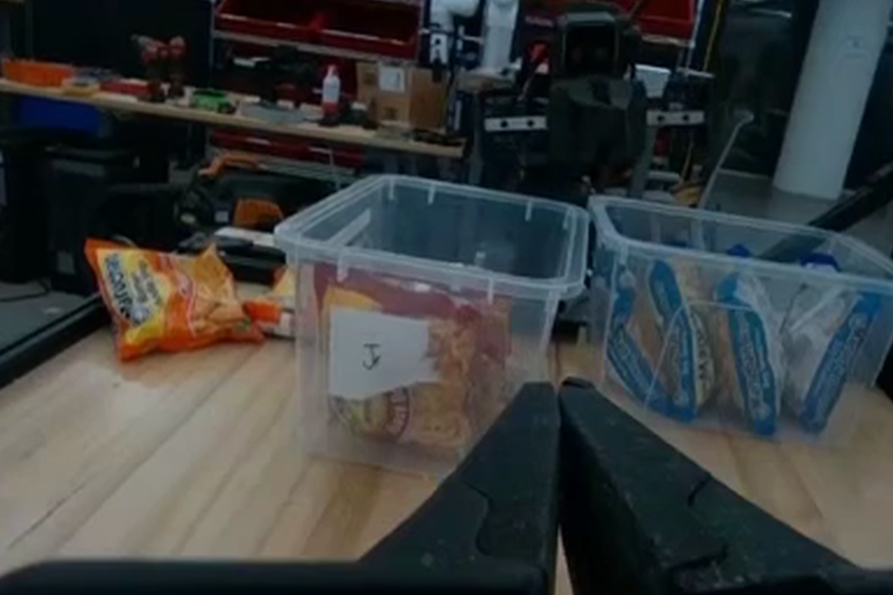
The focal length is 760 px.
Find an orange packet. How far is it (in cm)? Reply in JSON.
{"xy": [168, 298], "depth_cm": 62.9}
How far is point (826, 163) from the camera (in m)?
5.05
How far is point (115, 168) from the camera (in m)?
2.78
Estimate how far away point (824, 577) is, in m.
0.04
